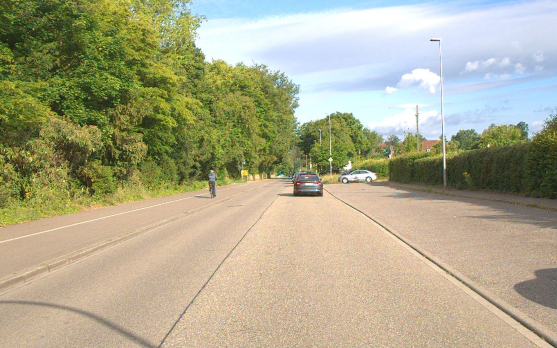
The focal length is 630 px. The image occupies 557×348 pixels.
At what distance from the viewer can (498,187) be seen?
29526 mm

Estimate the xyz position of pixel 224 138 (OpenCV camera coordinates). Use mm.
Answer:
(-5583, -3443, 65101)

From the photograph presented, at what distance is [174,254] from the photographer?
12.2 metres

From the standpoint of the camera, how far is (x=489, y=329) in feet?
20.2

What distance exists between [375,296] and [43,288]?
4.80 meters

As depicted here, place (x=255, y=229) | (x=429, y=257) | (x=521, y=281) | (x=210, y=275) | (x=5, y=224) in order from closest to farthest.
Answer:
(x=521, y=281)
(x=210, y=275)
(x=429, y=257)
(x=255, y=229)
(x=5, y=224)

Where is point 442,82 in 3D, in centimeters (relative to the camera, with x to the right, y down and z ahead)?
(947, -503, 3610)

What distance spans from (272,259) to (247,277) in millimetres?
1831

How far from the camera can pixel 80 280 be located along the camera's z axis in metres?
9.57

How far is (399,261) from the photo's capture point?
10799 mm

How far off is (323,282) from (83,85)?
23.6 meters

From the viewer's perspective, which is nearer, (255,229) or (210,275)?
(210,275)

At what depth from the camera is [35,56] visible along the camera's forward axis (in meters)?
29.0

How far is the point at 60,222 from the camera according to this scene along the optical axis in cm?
2026

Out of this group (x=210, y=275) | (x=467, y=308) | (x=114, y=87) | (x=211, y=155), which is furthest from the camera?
(x=211, y=155)

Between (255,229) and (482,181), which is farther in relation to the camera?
(482,181)

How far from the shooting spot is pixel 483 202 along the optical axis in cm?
2468

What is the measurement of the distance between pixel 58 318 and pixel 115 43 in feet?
85.5

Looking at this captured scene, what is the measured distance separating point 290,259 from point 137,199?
1010 inches

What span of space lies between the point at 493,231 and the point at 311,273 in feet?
22.2

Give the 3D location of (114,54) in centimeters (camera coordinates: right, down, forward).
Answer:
(-810, -562, 3150)

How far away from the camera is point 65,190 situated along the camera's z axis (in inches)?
1090

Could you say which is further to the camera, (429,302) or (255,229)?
(255,229)
